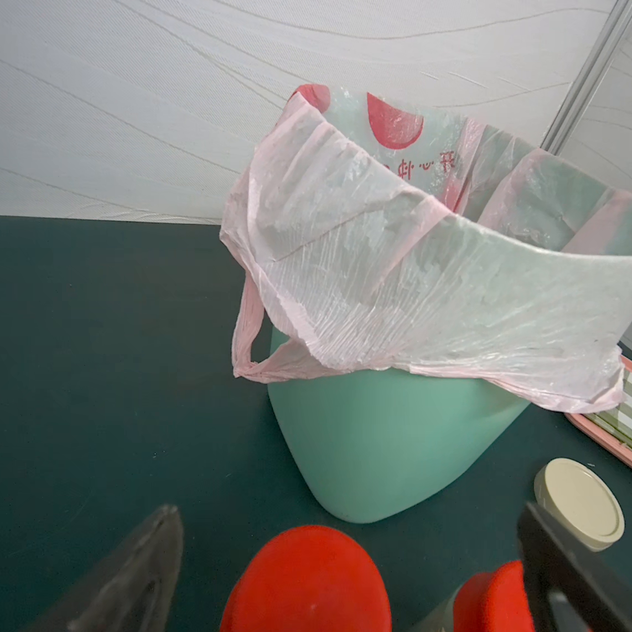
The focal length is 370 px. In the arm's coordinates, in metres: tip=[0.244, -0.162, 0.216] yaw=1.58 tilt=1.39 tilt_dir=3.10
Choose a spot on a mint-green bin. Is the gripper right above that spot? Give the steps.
Mint-green bin: pixel (385, 434)
Where the gripper would land: (294, 629)
Offset right in the image ≈ 0.045 m
Offset up in the image ≈ 0.096 m
Image right, in the arm's axes = (cos(yaw), sin(yaw)) = (cos(1.58), sin(1.58)) = (-0.009, 1.000)
Image up, in the arm's axes = (-sin(yaw), cos(yaw)) = (-1.000, -0.009)
Move = offset right × image right + offset up × image up = 0.045 × (-0.009, 1.000) + 0.096 × (-1.000, -0.009) = (-0.096, 0.044) m
New position = tip + move = (0.244, -0.162) + (-0.096, 0.044) = (0.148, -0.118) m
Distance to move = √((-0.096)² + 0.044²) = 0.106 m
Lined up (within 0.02 m)? 0.106 ≥ 0.02, so no
